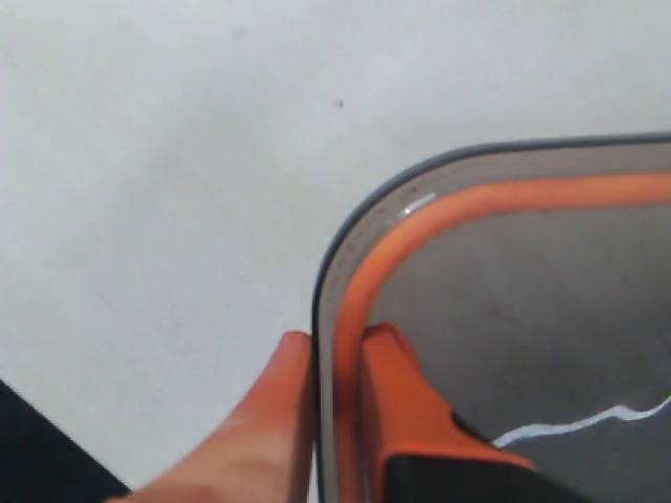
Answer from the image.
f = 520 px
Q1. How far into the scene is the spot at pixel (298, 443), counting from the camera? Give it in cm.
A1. It's about 8.4 cm away.

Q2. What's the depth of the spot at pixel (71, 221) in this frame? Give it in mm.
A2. Close to 199 mm.

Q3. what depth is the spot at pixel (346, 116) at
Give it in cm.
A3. Close to 18.4 cm.

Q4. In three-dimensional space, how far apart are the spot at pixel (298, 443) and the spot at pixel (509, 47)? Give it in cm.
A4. ~14.7 cm

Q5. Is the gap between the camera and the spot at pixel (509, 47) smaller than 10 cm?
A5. no

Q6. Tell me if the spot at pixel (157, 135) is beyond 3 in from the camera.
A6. yes

